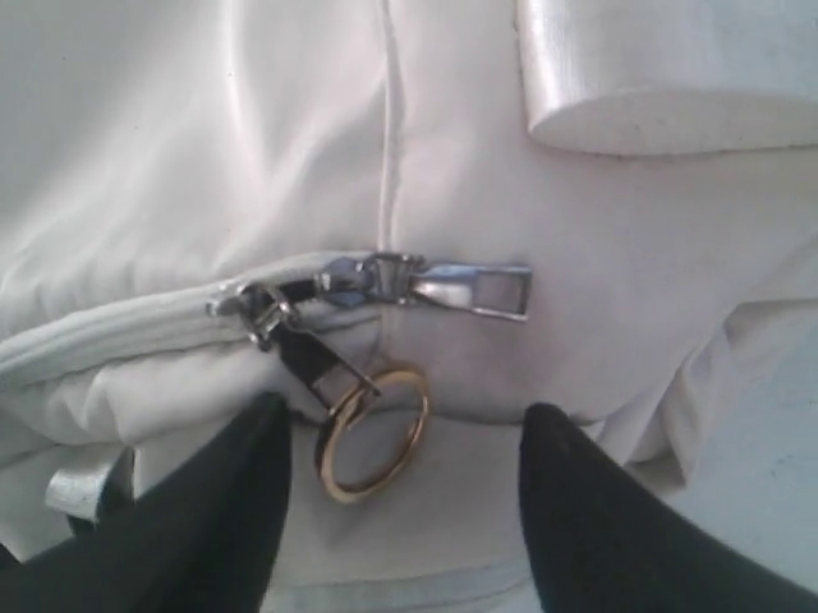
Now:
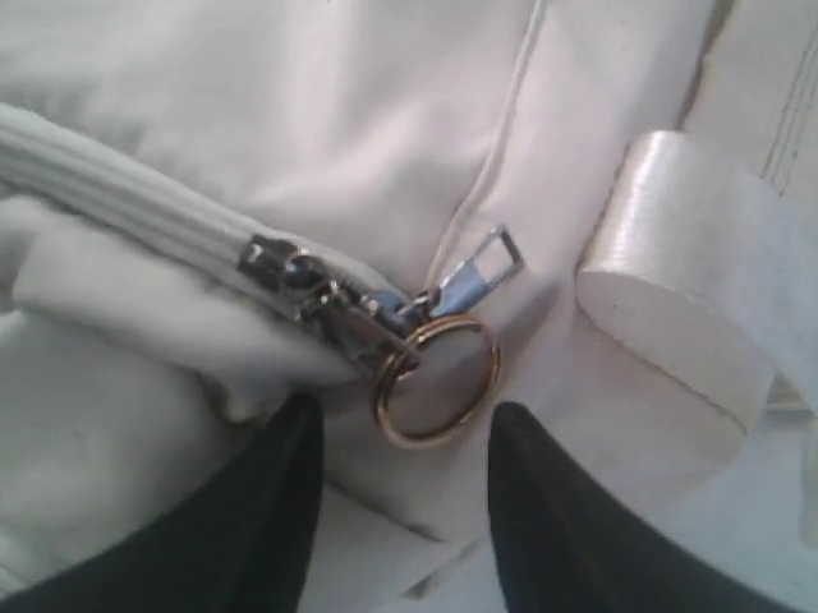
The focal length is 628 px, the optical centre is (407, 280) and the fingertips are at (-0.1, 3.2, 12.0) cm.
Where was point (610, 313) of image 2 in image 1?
[634, 135]
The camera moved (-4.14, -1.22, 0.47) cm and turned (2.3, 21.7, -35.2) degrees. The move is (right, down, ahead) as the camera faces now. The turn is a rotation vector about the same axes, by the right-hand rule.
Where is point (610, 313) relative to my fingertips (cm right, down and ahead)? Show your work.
In image 1: (634, 135)
Lens distortion: small
With the camera's turn undone = (634, 135) rotated by (-2.3, -21.7, 35.2) degrees = (431, 247)
Parallax in x = 431 - 610 = -179 px
Pixels from centre = 431 - 407 = 24 px
Depth = (focal length × move right - pixels from centre × move ahead) / parallax = (628 × (-4.14) - 24 × 0.47) / (-179) = (-2599.92 - 11.28) / (-179) = -2611.2 / (-179) = 14.6 cm
Right of the camera = (x - centre x) × depth / focal length = (610 - 407) × 14.6 / 628 = 4.7 cm
Down from the camera = (y - centre y) × depth / focal length = (313 - 280) × 14.6 / 628 = 0.8 cm
Offset = (right, down, depth) - fingertips = (4.7, 0.8, 14.6) - (-0.1, 3.2, 12.0) = (4.8, -2.4, 2.6) cm
Between the fingers? no
